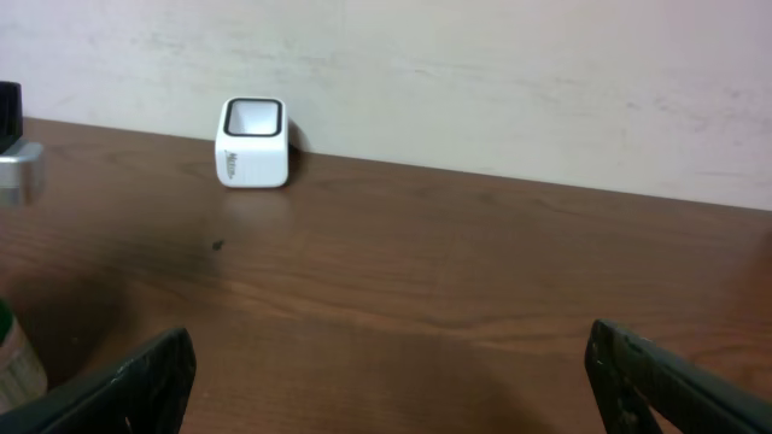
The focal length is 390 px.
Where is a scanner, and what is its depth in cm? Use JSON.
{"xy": [252, 142], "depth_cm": 47.1}
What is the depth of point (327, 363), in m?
0.289
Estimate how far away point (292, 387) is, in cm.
26.9
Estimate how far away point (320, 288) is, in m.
0.358
